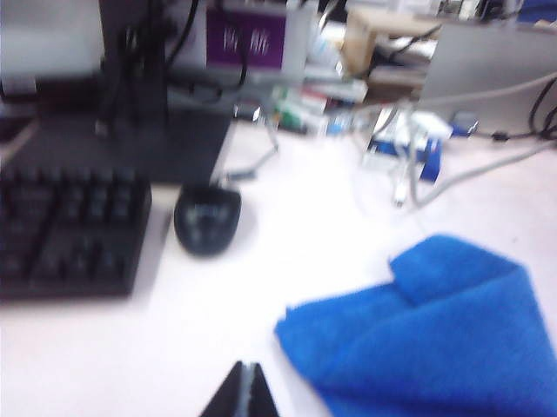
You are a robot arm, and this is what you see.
[request] I want to know how far the surface at (224, 287) is from the camera.
[reply] 0.327 meters.
[request] What's the distance to the surface at (309, 28) from the camera position?
[reply] 0.571 meters.
[request] What's the depth of the rag near (435, 335) in this frame?
[reply] 0.252 meters.
[request] Q: distance between the rag near (435, 335) and the surface at (63, 54)?
[reply] 0.605 meters.
[request] Can you measure the surface at (224, 287) to the surface at (244, 21)?
[reply] 0.397 meters.
[request] depth of the surface at (63, 54)
[reply] 0.570 meters.
[request] depth check: the surface at (88, 122) vs the surface at (91, 301), which is farther
[reply] The surface at (88, 122).
[request] Give me the direct distance from the surface at (84, 252) to the surface at (309, 28).
[reply] 0.441 meters.
